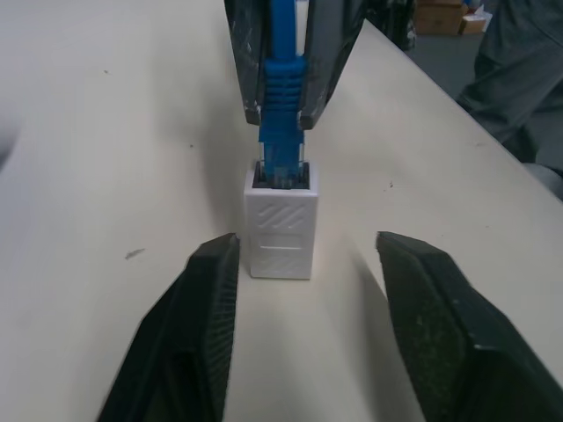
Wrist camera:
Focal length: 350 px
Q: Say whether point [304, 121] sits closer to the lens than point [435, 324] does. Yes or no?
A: No.
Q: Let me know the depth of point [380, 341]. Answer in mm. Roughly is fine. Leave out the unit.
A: 98
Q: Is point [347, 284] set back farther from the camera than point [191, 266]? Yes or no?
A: Yes.
